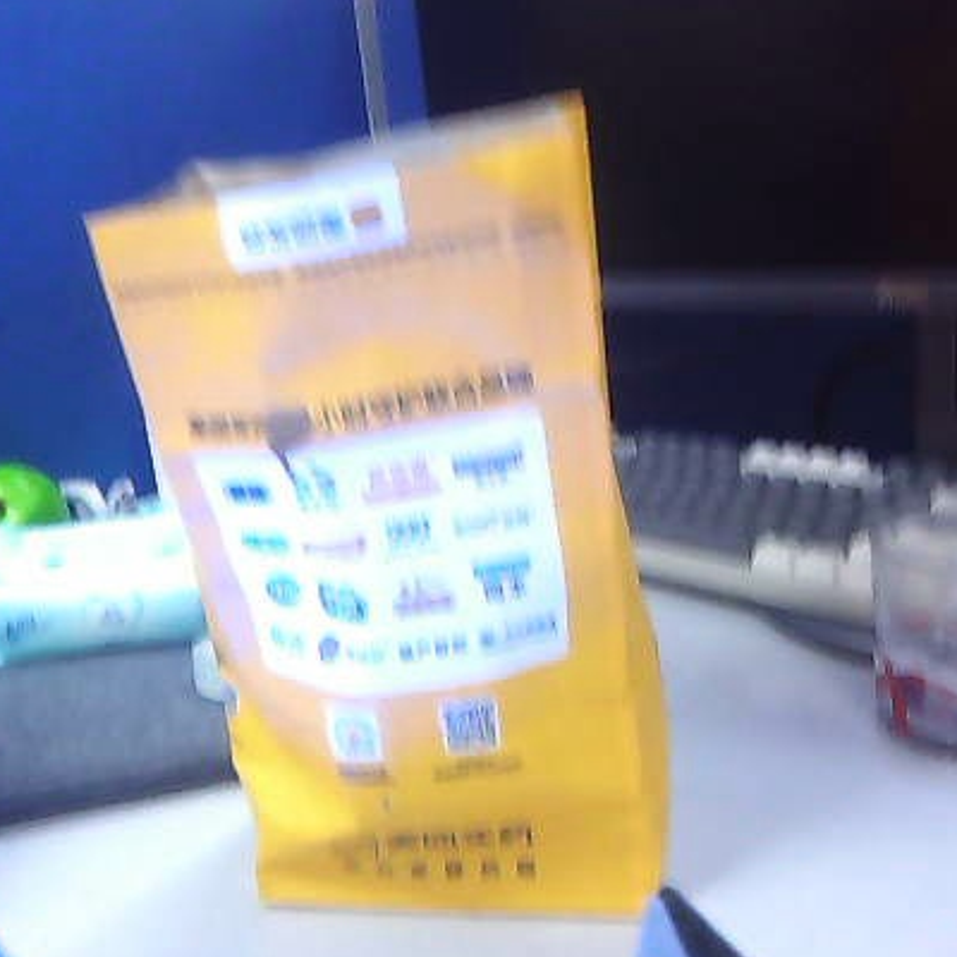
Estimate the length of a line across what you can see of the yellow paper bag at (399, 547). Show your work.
Actual span: about 14.8 cm
Edges: (203, 589), (620, 500)
Apparent span = sqrt((620 - 203)^2 + (589 - 500)^2) = 426 px
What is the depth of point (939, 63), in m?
0.490
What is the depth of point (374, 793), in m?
0.389
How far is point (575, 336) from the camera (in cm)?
32.3
